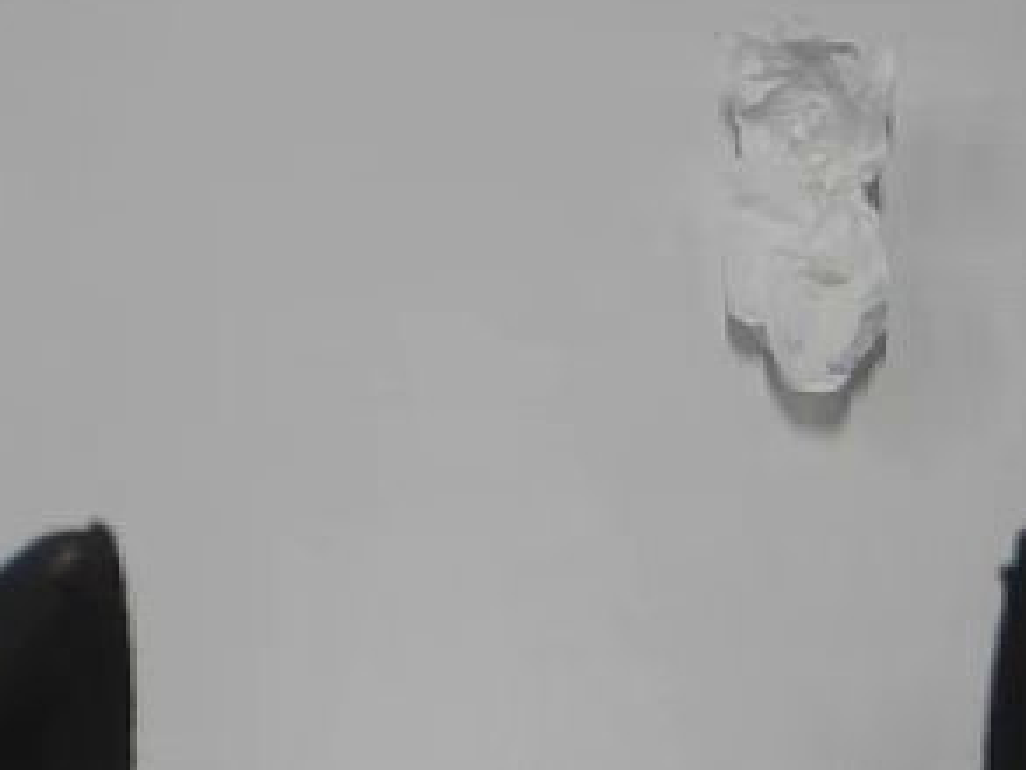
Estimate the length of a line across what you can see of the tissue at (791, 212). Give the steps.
Real size ~ 3.4 cm
Edges: (729, 211), (876, 215)
Size in the image = sqrt((876 - 729)**2 + (215 - 211)**2) = 147 px
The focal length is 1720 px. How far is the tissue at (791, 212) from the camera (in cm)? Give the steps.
Distance = focal length * real size / size in the image = 1720 * 3.4 / 147 = 39.8 cm
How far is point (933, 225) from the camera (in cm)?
41.7
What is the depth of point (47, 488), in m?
0.377
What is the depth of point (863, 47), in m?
0.422
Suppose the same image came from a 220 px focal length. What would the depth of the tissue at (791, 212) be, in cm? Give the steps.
Distance = focal length * real size / size in the image = 220 * 3.4 / 147 = 5.1 cm
